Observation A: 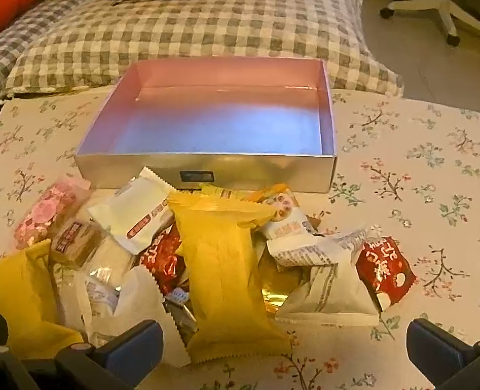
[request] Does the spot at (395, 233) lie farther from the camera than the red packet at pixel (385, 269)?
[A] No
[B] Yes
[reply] B
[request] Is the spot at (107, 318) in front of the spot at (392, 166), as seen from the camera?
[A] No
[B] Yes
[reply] B
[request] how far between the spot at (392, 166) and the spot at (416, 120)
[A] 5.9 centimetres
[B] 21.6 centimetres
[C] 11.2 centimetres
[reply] C
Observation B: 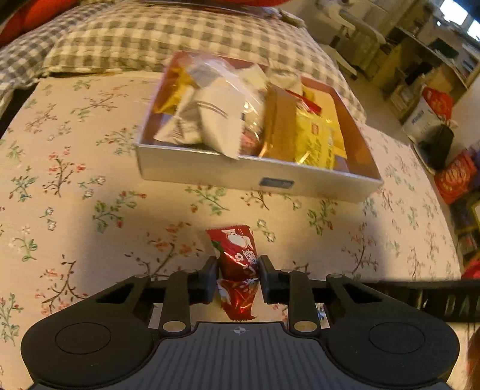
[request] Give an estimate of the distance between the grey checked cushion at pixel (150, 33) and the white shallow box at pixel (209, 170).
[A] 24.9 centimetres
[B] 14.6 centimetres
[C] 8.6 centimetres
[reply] A
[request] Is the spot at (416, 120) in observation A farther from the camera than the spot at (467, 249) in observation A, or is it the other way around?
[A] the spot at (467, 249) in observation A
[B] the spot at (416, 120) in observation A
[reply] B
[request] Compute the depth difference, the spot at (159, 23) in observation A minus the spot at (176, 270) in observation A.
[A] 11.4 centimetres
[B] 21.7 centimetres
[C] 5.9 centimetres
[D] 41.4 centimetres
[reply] B
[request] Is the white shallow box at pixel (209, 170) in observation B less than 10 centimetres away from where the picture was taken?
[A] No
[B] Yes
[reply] A
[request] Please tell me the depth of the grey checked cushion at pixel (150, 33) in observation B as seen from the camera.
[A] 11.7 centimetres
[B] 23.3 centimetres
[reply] B
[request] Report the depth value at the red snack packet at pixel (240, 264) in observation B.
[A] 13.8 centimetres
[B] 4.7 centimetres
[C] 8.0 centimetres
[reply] A
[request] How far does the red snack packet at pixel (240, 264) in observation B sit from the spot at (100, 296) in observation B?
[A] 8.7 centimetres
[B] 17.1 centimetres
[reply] A
